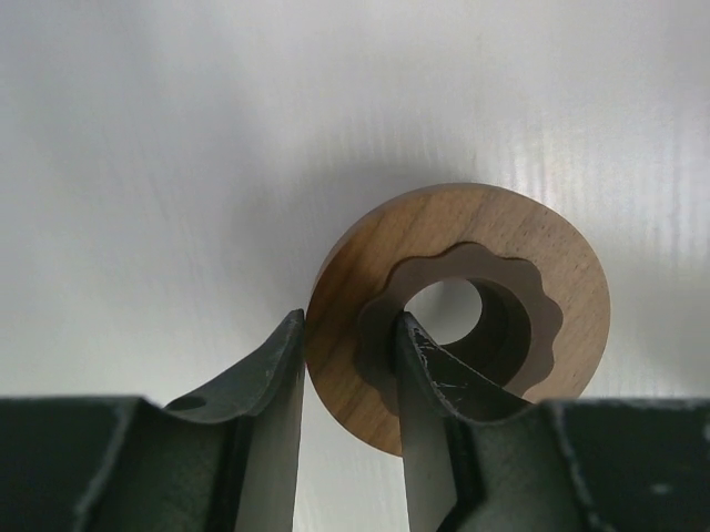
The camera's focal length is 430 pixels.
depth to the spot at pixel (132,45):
12.9 cm
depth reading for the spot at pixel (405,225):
12.7 cm
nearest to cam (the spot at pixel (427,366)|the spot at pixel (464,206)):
the spot at pixel (427,366)
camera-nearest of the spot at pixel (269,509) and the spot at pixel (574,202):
the spot at pixel (269,509)
